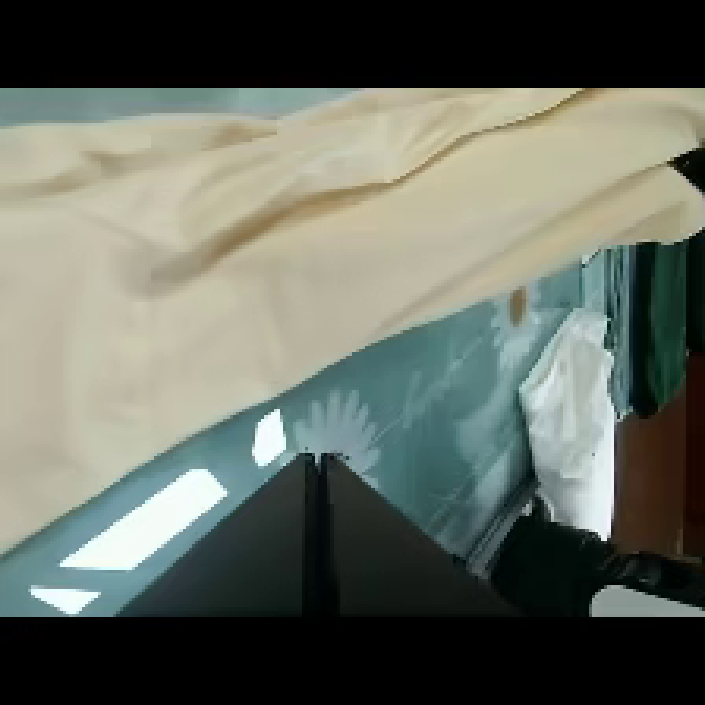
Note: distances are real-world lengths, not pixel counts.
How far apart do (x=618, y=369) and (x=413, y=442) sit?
1.704 ft

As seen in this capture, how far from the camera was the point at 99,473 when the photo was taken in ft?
1.12

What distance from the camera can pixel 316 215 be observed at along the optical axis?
0.44 meters

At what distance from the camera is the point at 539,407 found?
2.397 feet

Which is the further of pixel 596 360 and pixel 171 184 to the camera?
pixel 596 360

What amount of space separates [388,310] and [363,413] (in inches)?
2.93

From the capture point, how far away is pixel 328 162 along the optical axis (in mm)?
438

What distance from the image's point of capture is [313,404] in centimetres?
46.6

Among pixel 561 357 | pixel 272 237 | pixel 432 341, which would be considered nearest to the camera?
pixel 272 237

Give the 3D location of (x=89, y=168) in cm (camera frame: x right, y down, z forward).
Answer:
(-10.1, -8.3, 32.1)

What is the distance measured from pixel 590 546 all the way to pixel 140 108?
0.53 m

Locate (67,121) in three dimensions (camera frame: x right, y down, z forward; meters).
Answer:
(-0.107, -0.101, 0.312)

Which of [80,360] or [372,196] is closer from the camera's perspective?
[80,360]

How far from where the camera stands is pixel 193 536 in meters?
0.39

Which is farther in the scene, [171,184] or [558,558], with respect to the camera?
[558,558]

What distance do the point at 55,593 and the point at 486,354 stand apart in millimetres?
431

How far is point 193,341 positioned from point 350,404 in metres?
0.15

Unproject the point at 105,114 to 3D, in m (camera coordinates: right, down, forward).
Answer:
(-0.096, -0.108, 0.326)

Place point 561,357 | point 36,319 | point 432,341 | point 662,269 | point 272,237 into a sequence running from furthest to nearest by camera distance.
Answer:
point 662,269, point 561,357, point 432,341, point 272,237, point 36,319

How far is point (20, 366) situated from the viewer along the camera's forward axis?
30.4 centimetres

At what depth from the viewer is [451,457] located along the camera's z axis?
2.049 ft

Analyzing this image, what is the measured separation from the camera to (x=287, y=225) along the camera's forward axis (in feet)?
1.38

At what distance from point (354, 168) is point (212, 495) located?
0.21m
